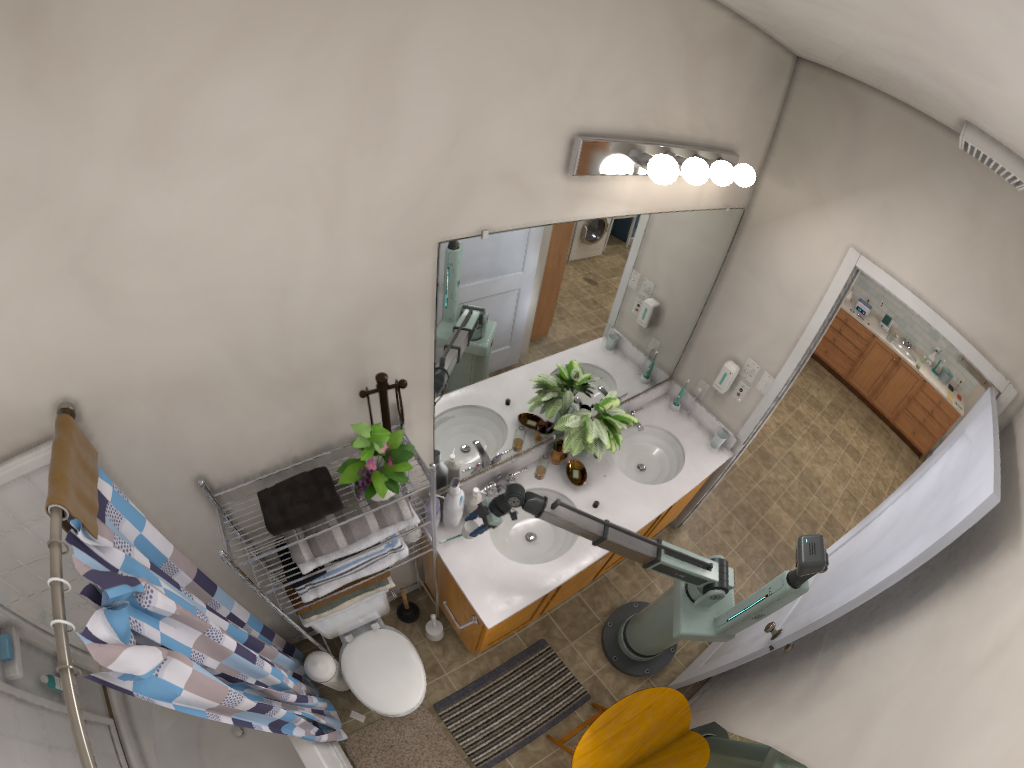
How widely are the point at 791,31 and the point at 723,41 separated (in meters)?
0.236

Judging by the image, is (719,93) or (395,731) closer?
(719,93)

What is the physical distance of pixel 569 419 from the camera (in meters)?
1.835

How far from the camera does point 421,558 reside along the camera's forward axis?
2.110m

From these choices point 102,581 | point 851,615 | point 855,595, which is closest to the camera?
point 102,581

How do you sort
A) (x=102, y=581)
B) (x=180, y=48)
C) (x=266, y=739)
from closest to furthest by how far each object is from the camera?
1. (x=180, y=48)
2. (x=102, y=581)
3. (x=266, y=739)

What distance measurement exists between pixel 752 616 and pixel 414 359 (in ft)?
4.942

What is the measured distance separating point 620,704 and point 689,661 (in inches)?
39.79

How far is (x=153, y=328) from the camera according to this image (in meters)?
0.677

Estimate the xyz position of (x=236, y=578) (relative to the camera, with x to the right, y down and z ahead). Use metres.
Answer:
(-1.040, 0.734, 1.328)

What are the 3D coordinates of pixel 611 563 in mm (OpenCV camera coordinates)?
(572, 1031, 2350)

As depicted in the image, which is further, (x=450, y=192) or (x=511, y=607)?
(x=511, y=607)

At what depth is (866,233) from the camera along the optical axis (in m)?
1.294

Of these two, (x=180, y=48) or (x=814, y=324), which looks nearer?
(x=180, y=48)

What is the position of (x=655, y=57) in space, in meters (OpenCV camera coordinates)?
(0.390, -0.888, 0.926)

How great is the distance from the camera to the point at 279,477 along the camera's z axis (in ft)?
3.811

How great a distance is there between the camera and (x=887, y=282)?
1275 mm

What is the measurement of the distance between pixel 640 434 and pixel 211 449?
6.713ft

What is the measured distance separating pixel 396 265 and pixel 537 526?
1401mm

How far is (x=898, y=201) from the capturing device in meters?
1.126

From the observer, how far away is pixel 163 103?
0.448m

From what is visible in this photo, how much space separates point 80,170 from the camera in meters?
0.411

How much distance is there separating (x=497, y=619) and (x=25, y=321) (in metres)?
1.676
